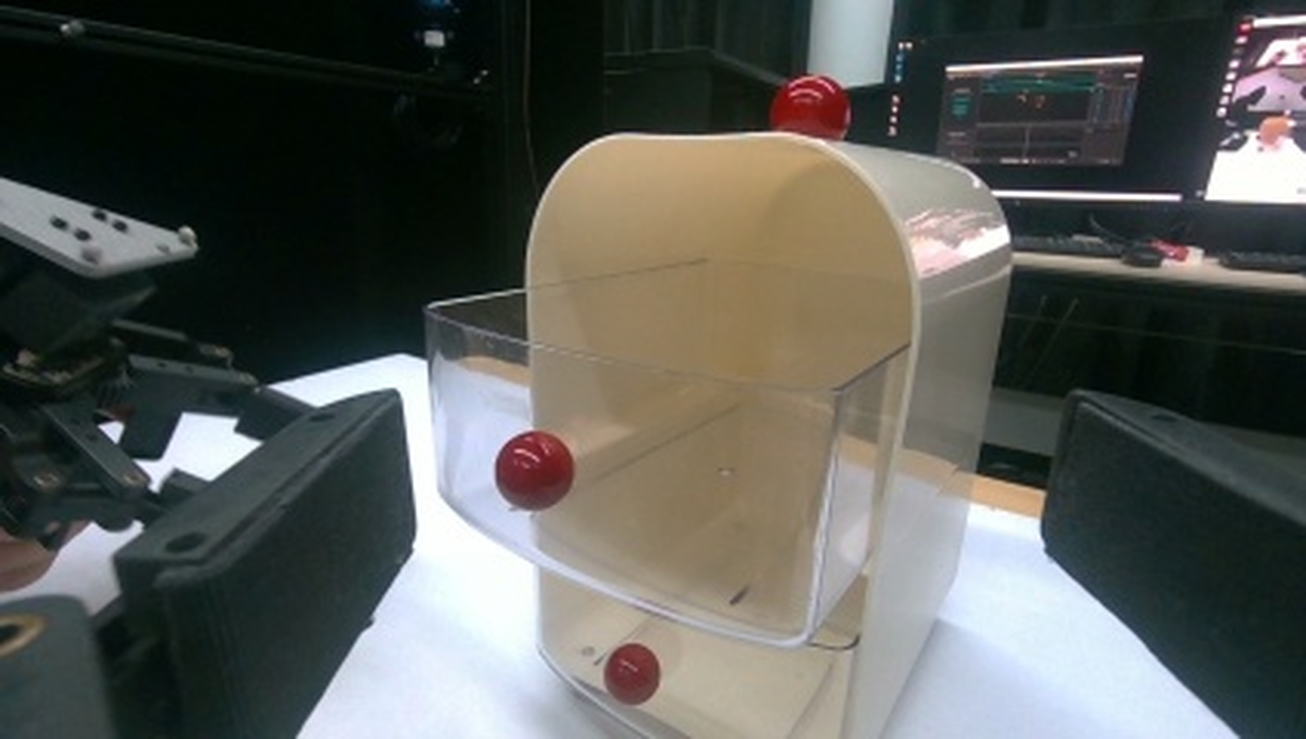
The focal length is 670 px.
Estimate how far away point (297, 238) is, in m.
1.216
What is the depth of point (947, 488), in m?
0.239
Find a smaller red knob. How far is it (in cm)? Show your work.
Pixel: (531, 466)
Edges: (497, 471), (574, 471)
Span in pixels = 574 - 497 = 77 px
Real span: about 1.7 cm
Depth = focal length * real span / span in pixels = 670 * 1.7 / 77 = 14.8 cm
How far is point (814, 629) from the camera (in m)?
0.144
